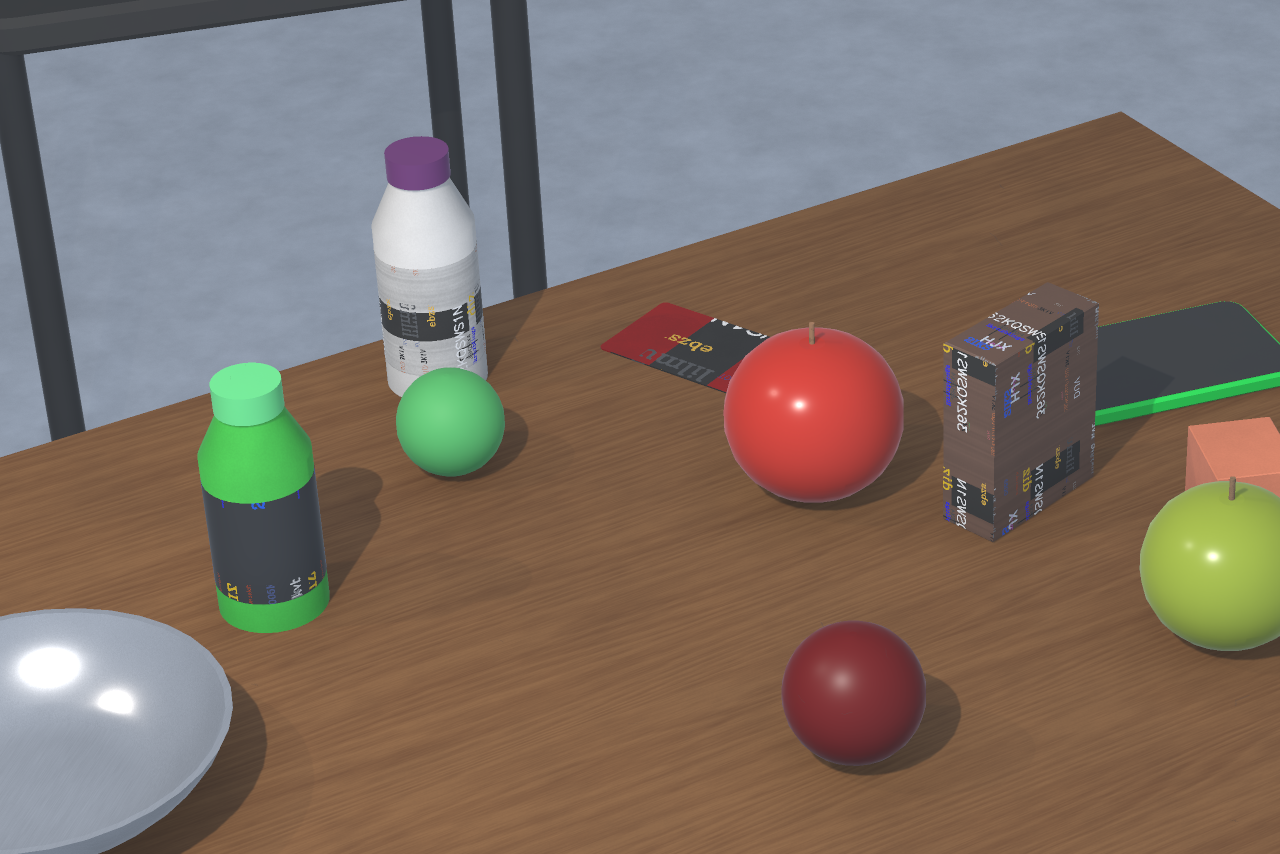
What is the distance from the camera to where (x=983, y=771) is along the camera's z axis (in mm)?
1265

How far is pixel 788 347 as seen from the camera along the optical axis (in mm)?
1409

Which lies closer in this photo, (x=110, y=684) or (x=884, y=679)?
(x=884, y=679)

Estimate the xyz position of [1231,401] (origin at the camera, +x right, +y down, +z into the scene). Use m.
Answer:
(0.278, -0.012, 1.492)

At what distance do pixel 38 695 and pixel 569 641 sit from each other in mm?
223

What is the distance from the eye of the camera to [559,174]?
3073 mm

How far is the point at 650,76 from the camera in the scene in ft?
10.657

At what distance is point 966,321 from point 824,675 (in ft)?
1.212

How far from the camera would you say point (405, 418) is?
1.447m

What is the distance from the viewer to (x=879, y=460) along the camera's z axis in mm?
1409

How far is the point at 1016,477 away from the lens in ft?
4.580

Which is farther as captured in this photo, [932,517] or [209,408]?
[209,408]

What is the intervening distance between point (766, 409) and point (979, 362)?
99 millimetres

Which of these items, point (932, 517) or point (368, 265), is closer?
point (932, 517)

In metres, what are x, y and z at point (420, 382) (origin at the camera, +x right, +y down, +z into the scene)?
(-0.100, -0.020, 1.451)

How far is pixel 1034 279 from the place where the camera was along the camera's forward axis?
1.600 meters

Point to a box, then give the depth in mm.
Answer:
[1019,410], 1379 mm

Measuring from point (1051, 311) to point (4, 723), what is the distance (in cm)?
48.1
